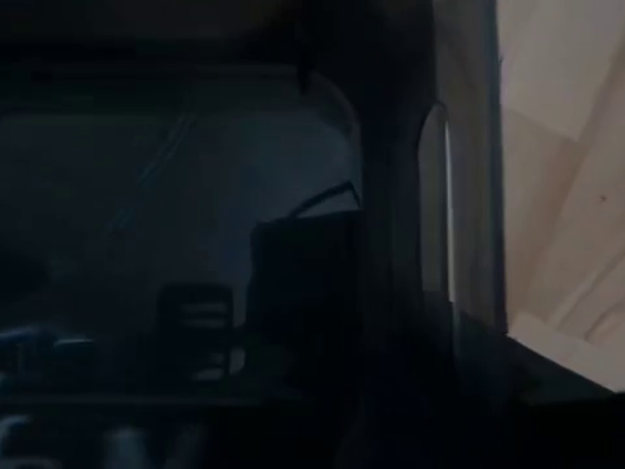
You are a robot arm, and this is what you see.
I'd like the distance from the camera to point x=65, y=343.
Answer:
Close to 7.2 in.
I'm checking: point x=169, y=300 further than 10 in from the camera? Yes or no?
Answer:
No
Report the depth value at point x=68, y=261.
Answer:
Maybe 7.3 in.
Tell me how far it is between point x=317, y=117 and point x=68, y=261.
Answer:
Just about 4.9 in.
